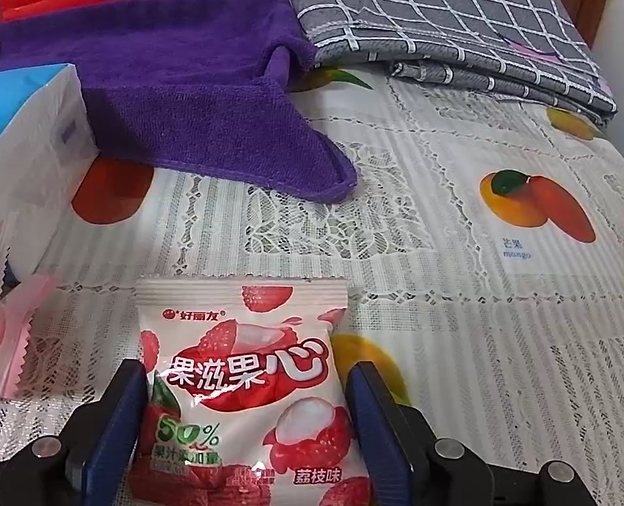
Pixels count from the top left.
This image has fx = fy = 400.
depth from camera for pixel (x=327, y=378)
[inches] 4.1 inches
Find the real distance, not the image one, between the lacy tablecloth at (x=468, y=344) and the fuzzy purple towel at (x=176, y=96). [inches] 6.3 inches
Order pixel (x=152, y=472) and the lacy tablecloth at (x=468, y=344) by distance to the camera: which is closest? pixel (x=152, y=472)
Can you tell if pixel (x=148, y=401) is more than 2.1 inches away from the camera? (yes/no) yes
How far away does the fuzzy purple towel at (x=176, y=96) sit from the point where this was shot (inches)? 6.5 inches
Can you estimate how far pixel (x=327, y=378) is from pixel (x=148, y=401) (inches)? 1.9 inches
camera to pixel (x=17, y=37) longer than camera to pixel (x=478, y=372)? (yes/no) yes
